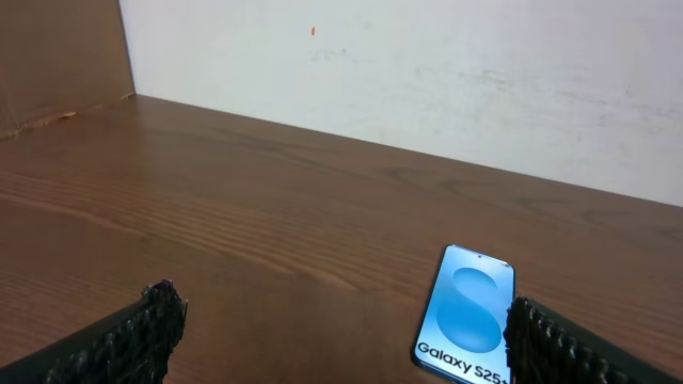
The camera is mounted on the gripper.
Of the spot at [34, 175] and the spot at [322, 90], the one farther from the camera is the spot at [322, 90].
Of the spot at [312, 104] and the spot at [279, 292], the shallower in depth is the spot at [279, 292].
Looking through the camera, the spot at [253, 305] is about 296 millimeters away.
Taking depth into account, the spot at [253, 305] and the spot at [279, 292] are 25 millimeters apart.
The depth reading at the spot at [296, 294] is 312 millimeters.
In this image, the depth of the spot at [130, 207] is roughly 384 millimeters.
